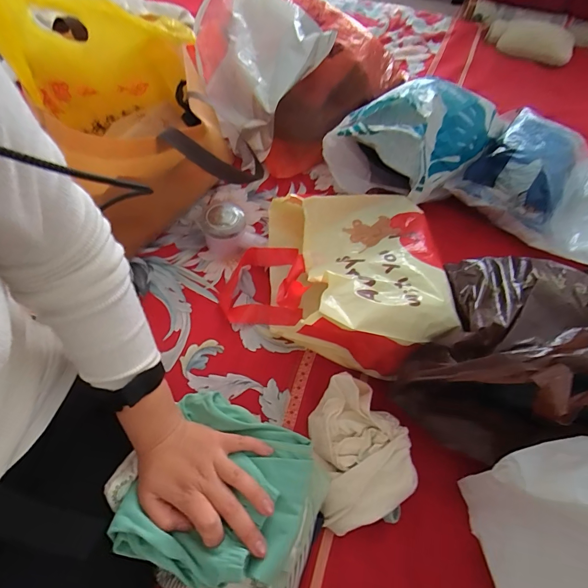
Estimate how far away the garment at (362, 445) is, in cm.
45.3
